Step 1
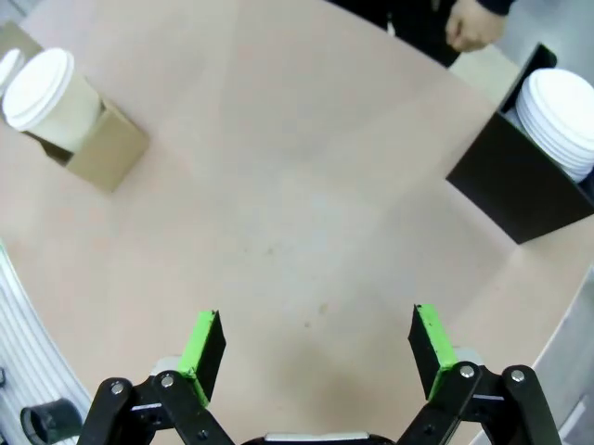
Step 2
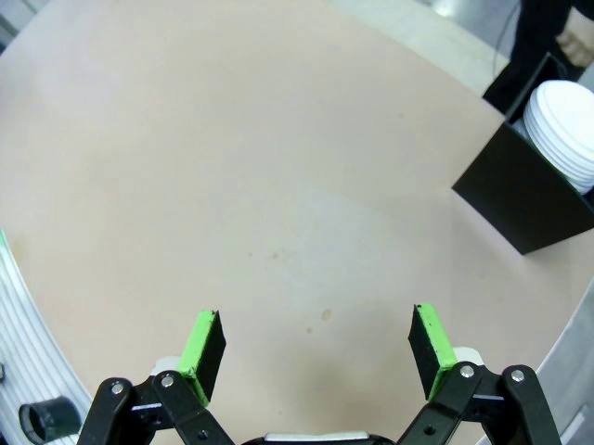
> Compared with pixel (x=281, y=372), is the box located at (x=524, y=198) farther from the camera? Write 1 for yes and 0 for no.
0
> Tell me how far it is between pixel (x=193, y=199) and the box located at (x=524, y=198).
0.334 metres
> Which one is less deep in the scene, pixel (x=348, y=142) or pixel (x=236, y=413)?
pixel (x=236, y=413)
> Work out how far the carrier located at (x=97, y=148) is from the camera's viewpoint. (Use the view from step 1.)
0.319 metres
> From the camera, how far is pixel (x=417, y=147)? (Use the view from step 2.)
0.347 metres
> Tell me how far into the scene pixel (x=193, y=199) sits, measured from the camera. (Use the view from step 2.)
0.367 metres
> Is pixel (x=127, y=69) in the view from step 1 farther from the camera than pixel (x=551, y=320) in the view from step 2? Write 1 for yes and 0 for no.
1
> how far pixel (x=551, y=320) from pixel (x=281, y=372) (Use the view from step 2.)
0.299 metres
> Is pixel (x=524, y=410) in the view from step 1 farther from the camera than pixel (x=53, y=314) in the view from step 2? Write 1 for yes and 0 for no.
0
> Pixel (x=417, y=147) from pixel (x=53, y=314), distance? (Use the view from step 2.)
0.506 metres
